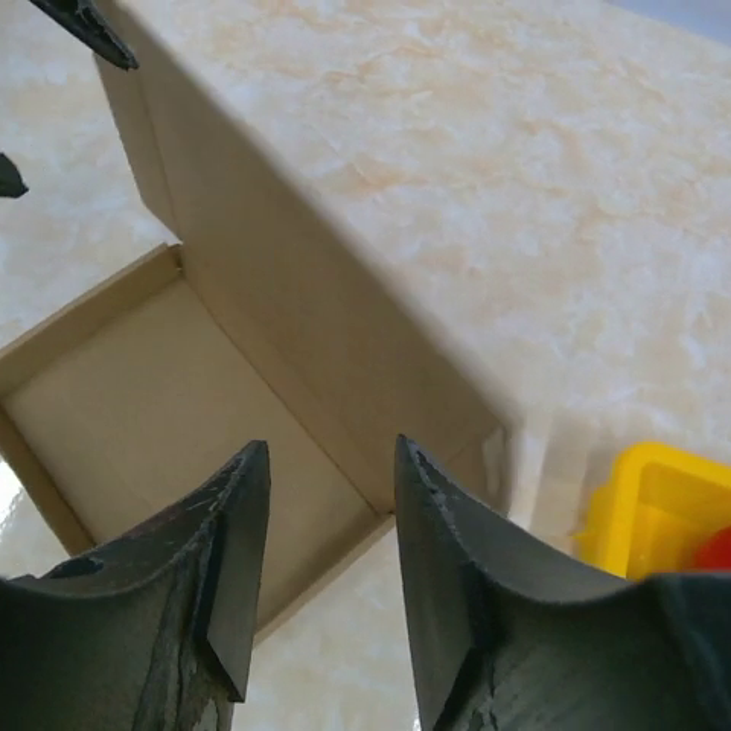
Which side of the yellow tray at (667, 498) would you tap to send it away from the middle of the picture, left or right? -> left
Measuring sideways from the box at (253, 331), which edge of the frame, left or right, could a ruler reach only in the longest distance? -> right
